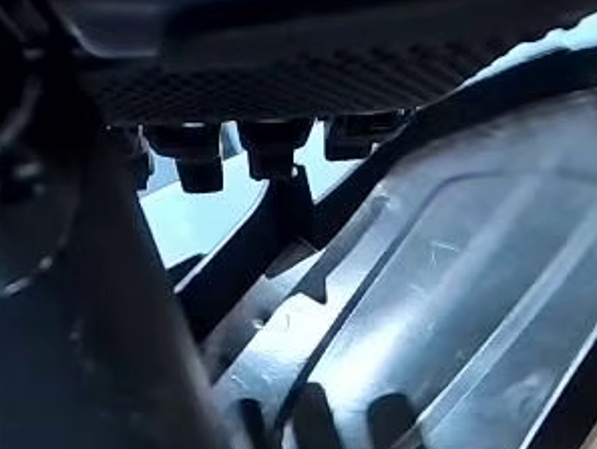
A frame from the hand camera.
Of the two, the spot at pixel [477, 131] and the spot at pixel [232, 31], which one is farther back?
spot at pixel [477, 131]
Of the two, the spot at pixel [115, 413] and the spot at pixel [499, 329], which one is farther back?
spot at pixel [499, 329]
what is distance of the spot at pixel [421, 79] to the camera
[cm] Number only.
6.9
